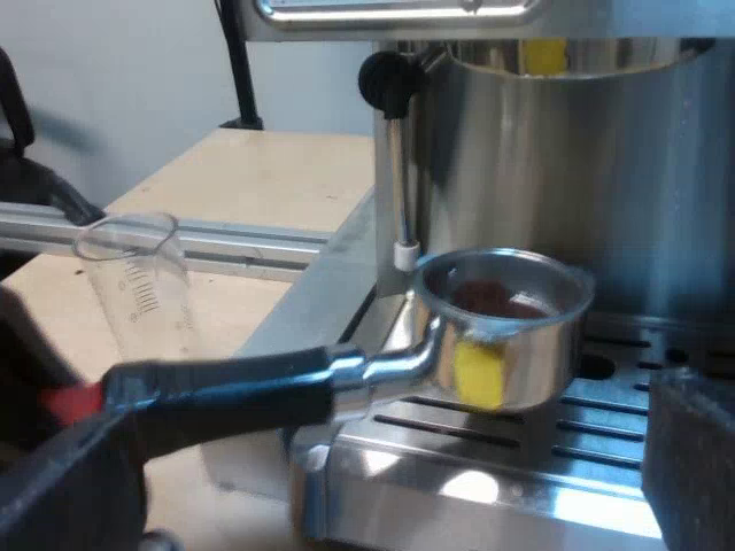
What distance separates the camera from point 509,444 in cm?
30.1

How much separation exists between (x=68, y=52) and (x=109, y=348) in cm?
108.2

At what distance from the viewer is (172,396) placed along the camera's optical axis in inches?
8.96

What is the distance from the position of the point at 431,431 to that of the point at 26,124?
1124 millimetres

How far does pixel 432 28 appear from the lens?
8.12 inches

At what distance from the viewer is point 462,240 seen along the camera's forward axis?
37.4 cm

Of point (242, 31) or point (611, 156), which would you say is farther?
point (611, 156)

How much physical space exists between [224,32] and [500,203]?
0.94 metres

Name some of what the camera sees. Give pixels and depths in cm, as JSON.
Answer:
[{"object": "espresso machine", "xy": [620, 161], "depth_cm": 32.6}]

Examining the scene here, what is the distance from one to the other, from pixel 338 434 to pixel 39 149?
144.3 cm

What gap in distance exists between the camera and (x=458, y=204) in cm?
36.4

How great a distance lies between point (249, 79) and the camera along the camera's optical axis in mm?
1117

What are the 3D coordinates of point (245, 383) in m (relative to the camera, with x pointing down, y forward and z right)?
(0.032, 0.233, -0.044)

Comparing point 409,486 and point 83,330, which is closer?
point 409,486

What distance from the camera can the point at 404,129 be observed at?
0.34m

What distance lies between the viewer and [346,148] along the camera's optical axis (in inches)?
28.96

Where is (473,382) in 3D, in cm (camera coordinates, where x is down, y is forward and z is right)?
(3.1, 23.2, 3.2)

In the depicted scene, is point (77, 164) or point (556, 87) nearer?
point (556, 87)
